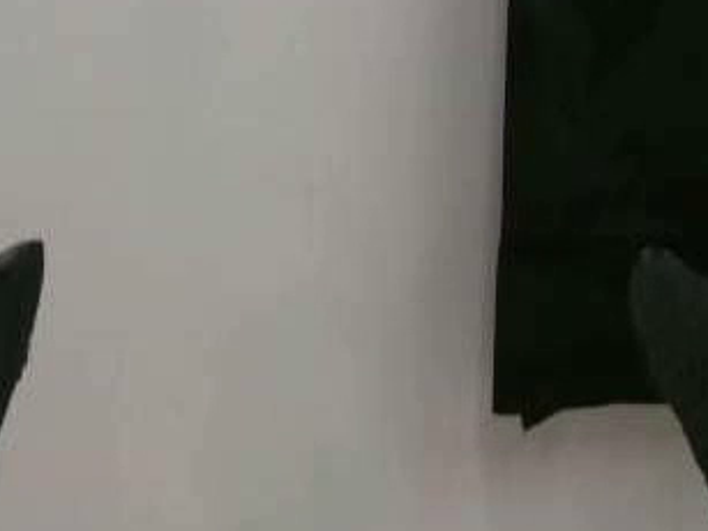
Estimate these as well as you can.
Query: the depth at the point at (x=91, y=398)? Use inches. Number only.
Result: 21.0
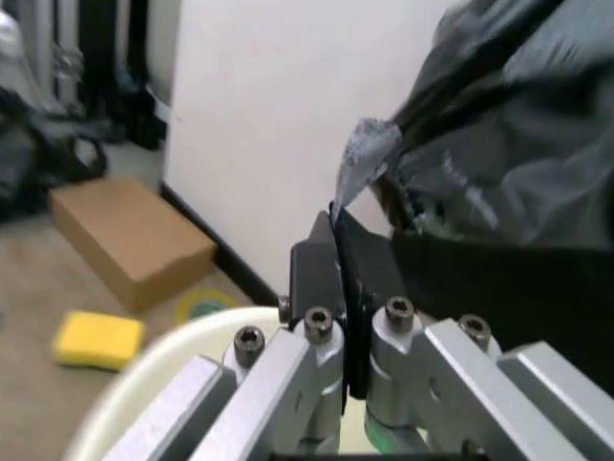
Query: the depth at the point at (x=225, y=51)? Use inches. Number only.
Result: 27.7
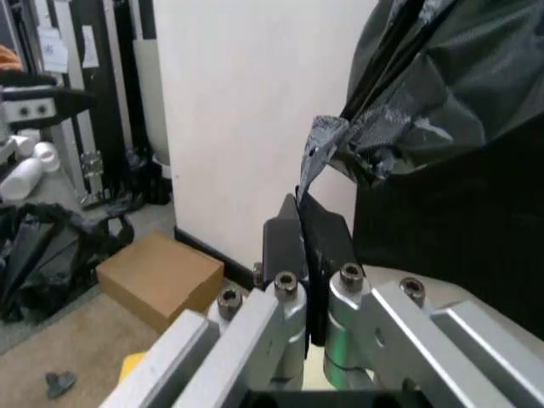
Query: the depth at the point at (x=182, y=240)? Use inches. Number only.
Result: 36.4
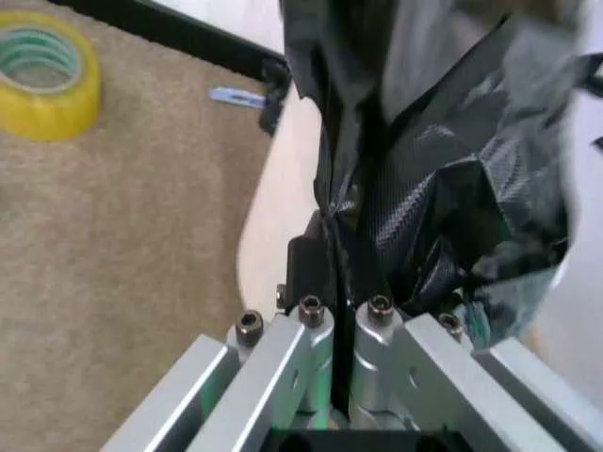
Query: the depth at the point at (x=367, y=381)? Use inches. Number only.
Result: 3.7
